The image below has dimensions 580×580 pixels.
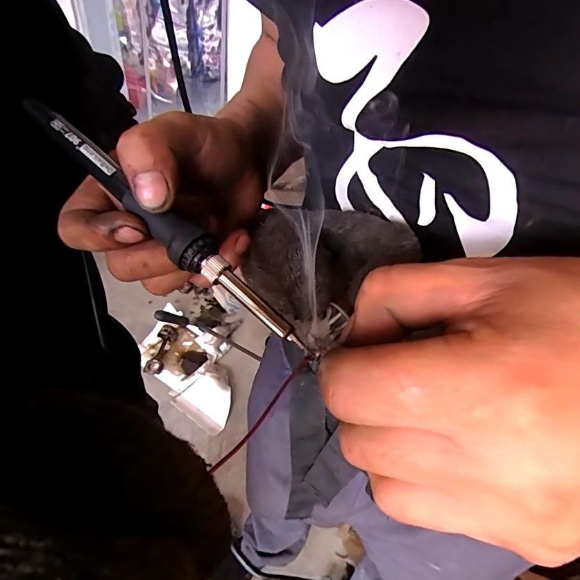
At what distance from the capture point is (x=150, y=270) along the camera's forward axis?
203 millimetres

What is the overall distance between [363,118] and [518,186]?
0.074 meters

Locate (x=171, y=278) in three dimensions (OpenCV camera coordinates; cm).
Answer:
(-6.7, -0.6, 21.9)

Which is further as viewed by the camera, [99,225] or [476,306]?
[99,225]

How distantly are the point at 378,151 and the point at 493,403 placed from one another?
0.477ft

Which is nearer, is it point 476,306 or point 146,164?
point 476,306

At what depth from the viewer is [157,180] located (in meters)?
0.178

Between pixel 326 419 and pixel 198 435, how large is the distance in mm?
1159

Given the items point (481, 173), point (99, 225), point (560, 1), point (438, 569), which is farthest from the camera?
point (438, 569)

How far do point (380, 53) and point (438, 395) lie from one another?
0.155 m

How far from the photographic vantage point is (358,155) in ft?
0.680

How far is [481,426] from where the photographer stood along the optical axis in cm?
9.2

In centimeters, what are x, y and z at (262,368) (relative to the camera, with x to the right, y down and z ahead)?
(-3.7, 10.5, 52.0)

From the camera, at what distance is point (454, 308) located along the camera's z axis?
12.8 centimetres

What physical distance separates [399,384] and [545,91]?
0.394 feet

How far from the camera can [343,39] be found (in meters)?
0.185

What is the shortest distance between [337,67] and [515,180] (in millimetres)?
100

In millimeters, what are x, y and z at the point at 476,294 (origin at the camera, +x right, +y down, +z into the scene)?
(58, 1, 121)

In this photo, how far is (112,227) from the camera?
0.605ft

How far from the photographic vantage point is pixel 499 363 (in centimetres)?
9.3

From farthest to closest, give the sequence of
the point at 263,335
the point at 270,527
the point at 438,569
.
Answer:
the point at 263,335 > the point at 270,527 > the point at 438,569

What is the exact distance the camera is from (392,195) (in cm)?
21.0
